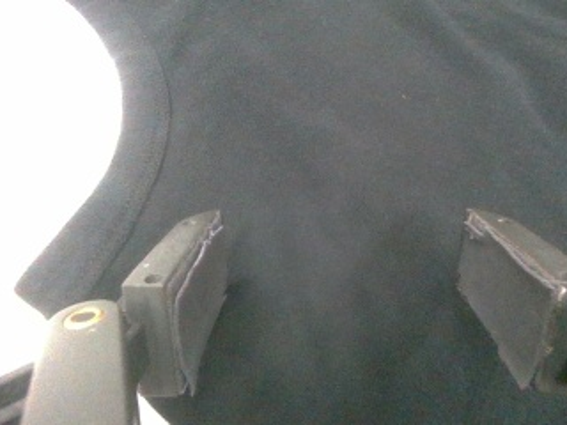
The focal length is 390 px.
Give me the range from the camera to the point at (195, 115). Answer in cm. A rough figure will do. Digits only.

16

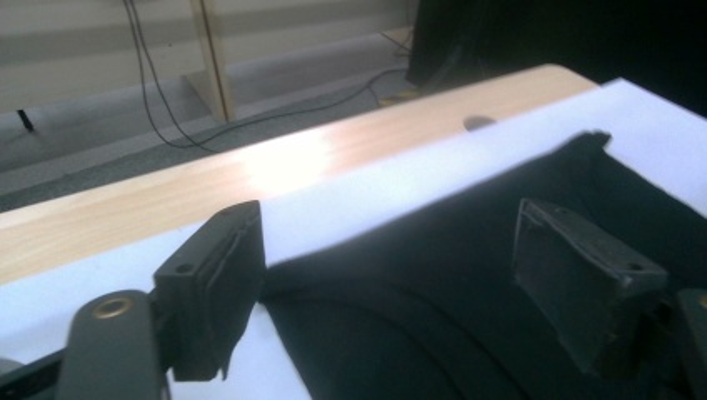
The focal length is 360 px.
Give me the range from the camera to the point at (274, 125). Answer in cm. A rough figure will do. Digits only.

151

